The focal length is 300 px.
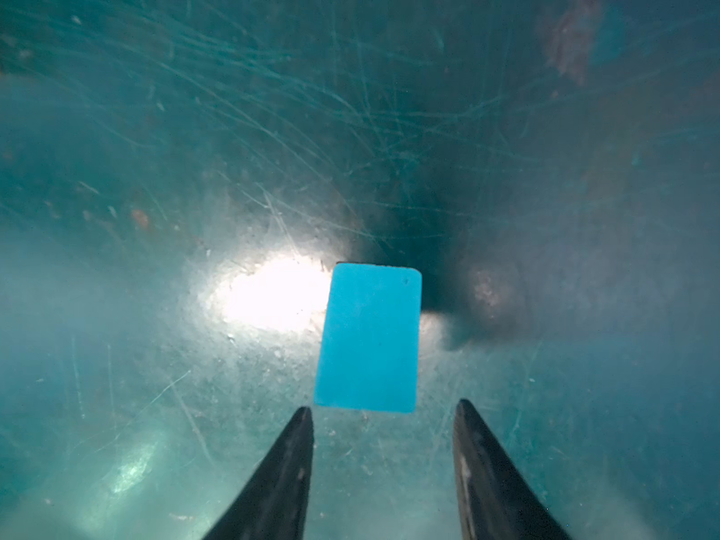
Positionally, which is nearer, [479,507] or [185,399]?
[479,507]

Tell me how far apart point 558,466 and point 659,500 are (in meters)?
0.05

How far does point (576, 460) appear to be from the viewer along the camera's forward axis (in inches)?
5.10

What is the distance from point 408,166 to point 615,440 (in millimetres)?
134

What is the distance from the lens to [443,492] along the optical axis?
0.15 meters

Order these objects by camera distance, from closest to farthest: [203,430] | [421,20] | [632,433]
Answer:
[421,20] < [632,433] < [203,430]

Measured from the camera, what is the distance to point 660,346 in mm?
102

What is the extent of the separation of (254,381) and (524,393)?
107 mm

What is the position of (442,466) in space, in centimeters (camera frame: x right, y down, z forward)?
(3.7, 8.1, 14.0)

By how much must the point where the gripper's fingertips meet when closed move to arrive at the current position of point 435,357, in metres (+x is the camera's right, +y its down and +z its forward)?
(0.025, -0.013, 0.017)

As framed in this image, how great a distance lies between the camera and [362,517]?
0.531ft

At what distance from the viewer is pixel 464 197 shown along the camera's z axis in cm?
8.8

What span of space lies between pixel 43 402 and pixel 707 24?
0.871ft

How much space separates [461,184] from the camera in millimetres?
87

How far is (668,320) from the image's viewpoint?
0.321 ft

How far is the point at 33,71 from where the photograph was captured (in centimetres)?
8.8

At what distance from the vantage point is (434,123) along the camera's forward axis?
0.264 ft

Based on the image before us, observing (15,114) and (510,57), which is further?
(15,114)

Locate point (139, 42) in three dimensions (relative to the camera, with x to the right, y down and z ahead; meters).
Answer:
(-0.059, -0.058, 0.081)

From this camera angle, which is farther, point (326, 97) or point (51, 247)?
point (51, 247)

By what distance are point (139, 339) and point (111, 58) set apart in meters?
0.09

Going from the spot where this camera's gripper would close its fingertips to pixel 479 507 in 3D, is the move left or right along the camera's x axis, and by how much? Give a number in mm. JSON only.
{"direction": "right", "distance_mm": 27}

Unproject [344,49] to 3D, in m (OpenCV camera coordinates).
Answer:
(-0.004, -0.054, 0.076)

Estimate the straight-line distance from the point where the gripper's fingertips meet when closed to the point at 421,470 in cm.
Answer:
6.5

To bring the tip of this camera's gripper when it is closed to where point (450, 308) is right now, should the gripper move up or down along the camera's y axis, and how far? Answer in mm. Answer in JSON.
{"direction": "up", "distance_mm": 32}

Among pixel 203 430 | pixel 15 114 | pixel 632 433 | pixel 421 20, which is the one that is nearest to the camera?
pixel 421 20
